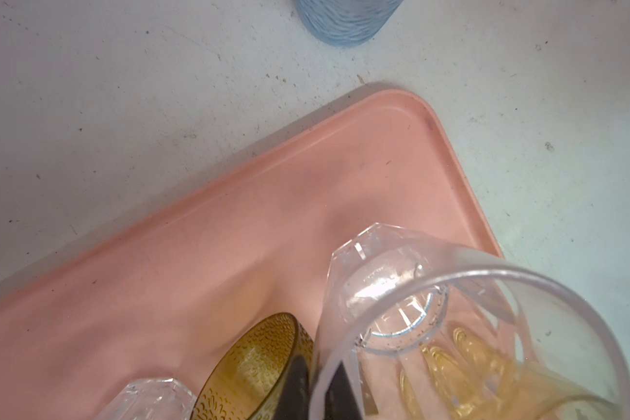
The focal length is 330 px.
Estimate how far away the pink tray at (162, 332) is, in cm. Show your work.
Physical span ≈ 9.9 cm
Endpoints: (117, 236), (188, 386)
Span in pixels = √((188 - 117)² + (386 - 236)²) = 166 px
Depth = focal length × physical span / span in pixels = 330 × 9.9 / 166 = 19.7 cm
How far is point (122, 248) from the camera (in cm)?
20.2
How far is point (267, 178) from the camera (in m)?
0.214
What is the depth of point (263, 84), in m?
0.218
